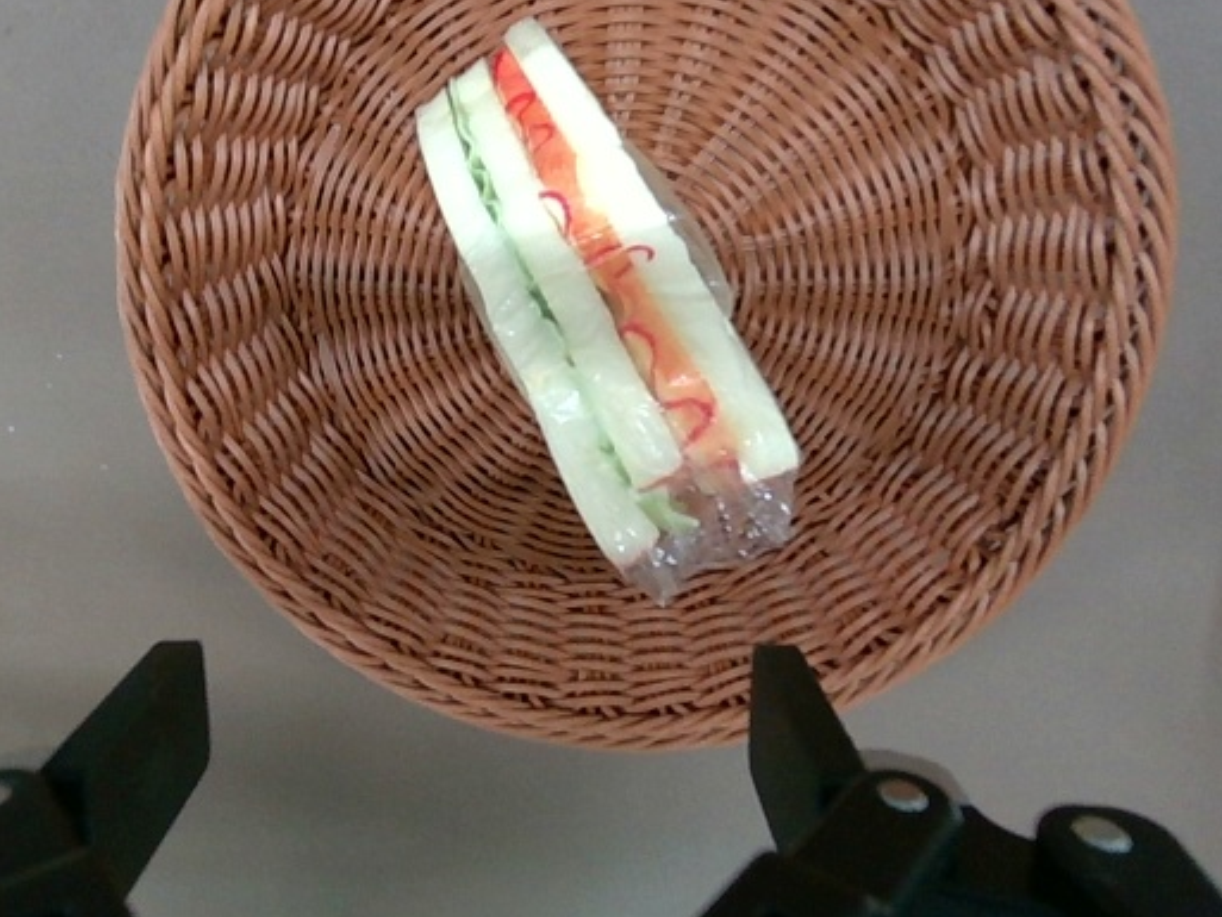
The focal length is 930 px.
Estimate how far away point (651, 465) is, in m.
0.190
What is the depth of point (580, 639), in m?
0.315
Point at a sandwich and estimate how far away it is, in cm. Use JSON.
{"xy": [606, 396], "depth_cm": 19.9}
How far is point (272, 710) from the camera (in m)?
0.364
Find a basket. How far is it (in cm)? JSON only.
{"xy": [927, 89], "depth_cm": 27.6}
